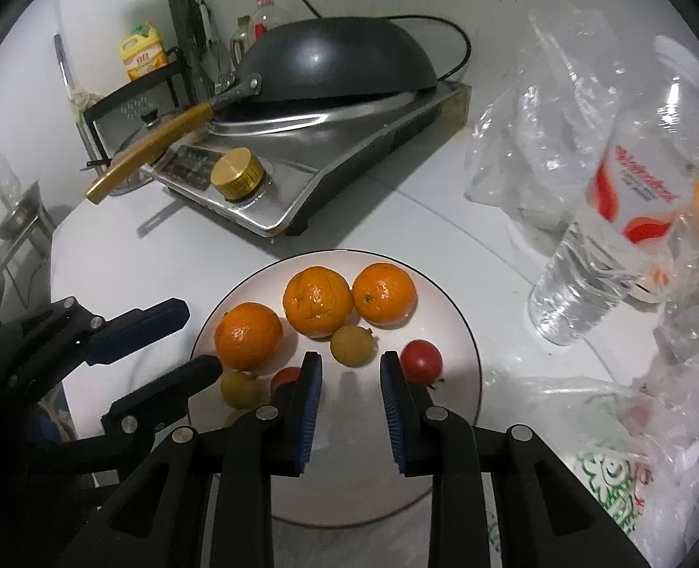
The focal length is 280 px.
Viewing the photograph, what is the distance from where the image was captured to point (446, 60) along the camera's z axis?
356mm

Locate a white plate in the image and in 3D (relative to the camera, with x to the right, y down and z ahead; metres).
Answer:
(455, 375), at (0.061, 0.053, 0.150)

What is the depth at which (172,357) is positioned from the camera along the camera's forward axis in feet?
0.639

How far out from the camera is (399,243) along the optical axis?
9.77 inches

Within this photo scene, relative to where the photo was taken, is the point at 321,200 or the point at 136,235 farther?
the point at 136,235

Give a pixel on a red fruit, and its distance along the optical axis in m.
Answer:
(421, 360), 0.150 m

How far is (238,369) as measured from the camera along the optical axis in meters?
0.157

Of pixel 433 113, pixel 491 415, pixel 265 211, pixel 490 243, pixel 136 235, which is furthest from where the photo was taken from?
pixel 433 113

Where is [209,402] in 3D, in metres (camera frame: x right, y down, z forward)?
(-0.087, 0.074, 0.149)

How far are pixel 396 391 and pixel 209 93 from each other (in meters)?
1.031

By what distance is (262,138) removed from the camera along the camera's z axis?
0.783 feet

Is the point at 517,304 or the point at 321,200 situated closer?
the point at 517,304

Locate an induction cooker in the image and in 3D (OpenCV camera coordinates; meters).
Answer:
[309,168], at (-0.030, -0.085, 0.195)

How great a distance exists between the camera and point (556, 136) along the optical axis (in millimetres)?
154

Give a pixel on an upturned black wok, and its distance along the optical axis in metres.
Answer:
(336, 62), 0.241 metres

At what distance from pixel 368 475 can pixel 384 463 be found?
0.011 m

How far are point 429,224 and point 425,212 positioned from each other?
0.062ft

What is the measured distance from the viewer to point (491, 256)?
23.3cm

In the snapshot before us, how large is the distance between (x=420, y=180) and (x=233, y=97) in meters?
0.246

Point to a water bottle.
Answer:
(598, 260)

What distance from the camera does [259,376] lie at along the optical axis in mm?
172

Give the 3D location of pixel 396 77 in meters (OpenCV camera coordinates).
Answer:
(0.054, -0.240, 0.262)
